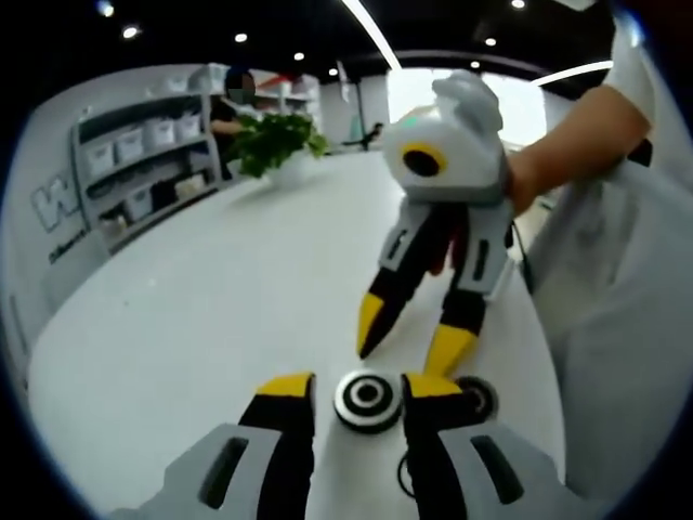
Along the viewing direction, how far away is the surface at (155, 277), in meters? 0.324 m
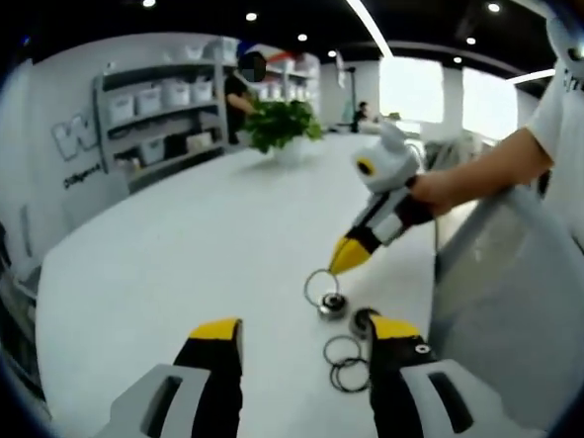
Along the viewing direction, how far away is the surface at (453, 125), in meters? 3.341 m
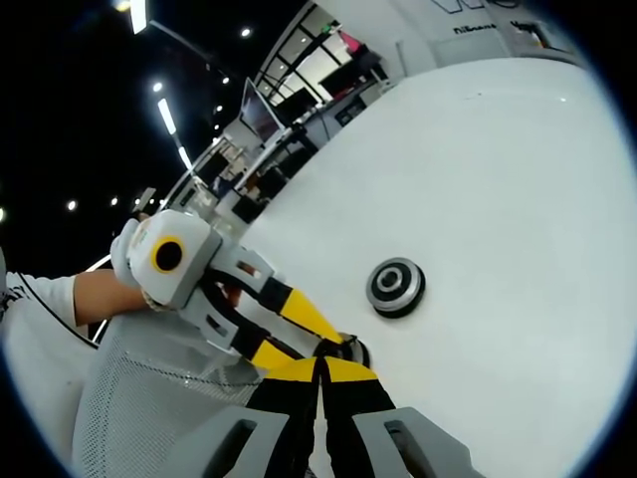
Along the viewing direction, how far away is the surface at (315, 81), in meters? 2.927 m
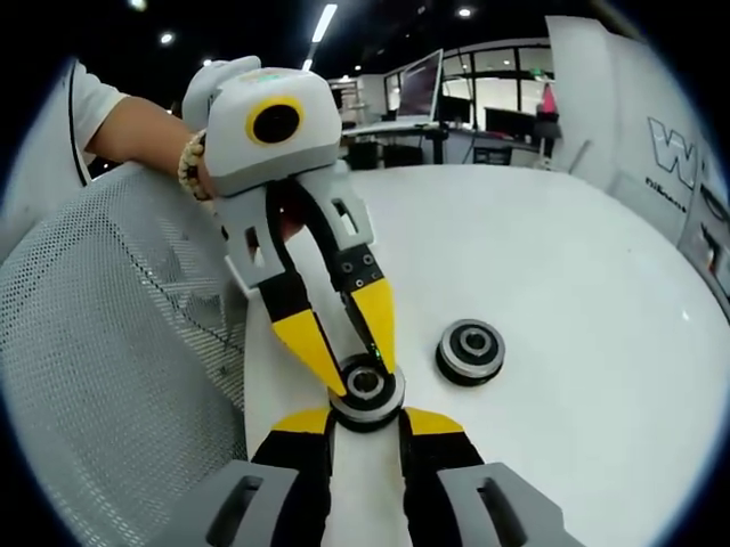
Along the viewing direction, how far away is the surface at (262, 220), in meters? 0.118 m
